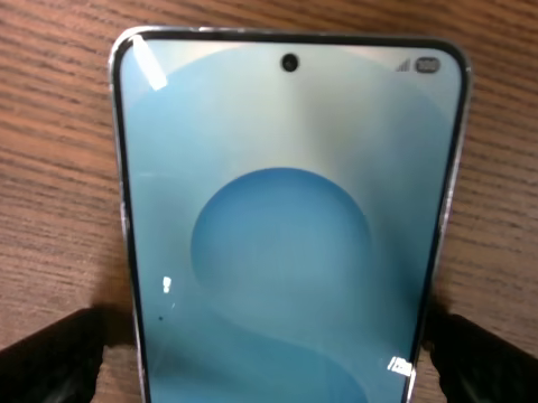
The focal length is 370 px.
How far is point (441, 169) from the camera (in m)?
0.08
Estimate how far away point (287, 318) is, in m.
0.09
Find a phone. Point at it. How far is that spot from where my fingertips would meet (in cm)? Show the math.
Where the fingertips would meet: at (270, 331), depth ≈ 9.5 cm
Phone: at (289, 130), depth ≈ 7.6 cm
Forward = object depth − fingertip depth = 7.6 − 9.5 = -1.9 cm
Right of the fingertips ≈ 0.4 cm
Down from the fingertips ≈ -4.9 cm
Total distance = √(forward² + right² + down²) = √((-1.9)² + 0.4² + (-4.9)²) = 5.3 cm
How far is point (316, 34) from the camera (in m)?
0.07
